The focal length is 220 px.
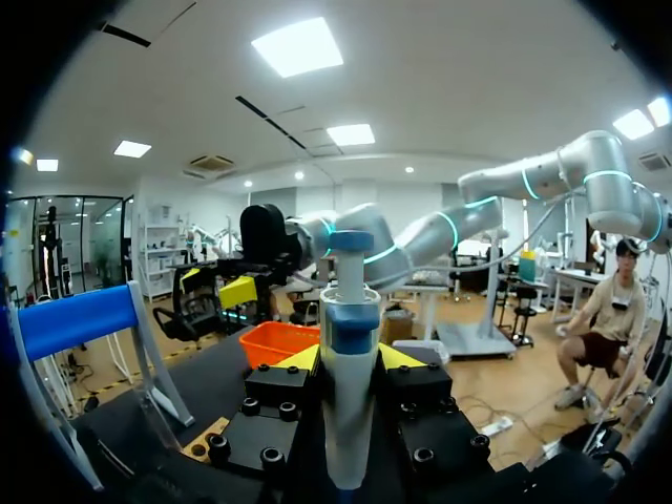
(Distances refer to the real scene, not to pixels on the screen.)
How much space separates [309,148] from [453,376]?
369.5 cm

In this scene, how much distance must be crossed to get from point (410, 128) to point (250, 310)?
318.4 centimetres

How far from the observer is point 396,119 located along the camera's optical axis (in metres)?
2.343

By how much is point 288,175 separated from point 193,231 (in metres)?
2.877

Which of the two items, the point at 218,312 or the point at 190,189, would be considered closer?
the point at 218,312

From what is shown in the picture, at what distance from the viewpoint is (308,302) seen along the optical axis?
6.063 ft

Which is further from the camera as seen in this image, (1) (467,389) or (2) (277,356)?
(1) (467,389)

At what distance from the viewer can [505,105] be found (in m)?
1.504

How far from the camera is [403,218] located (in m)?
5.068

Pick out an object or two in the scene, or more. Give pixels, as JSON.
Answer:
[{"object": "pipette", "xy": [349, 316]}]

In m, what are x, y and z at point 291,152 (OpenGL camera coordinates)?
(-0.961, 1.910, -3.460)

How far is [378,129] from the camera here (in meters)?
2.678

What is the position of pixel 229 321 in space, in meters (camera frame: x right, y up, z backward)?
(-1.255, -0.635, -2.096)

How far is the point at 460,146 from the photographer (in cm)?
286.2

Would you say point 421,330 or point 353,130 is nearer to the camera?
point 421,330

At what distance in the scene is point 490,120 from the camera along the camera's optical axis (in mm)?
1899

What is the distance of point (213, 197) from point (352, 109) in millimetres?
4418

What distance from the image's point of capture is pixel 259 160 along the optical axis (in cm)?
361.5
